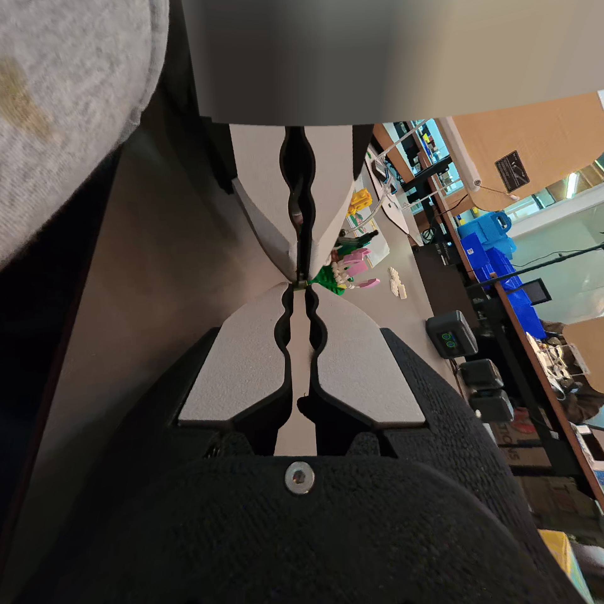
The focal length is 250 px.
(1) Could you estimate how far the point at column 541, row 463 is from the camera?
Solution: 289.3 cm
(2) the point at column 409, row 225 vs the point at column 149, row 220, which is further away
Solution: The point at column 409, row 225
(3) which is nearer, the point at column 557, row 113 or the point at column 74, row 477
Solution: The point at column 74, row 477
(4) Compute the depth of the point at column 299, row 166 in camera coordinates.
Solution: 14.0 cm
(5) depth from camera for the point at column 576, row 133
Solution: 47.5 cm
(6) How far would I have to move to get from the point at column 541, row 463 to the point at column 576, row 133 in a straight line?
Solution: 393.0 cm
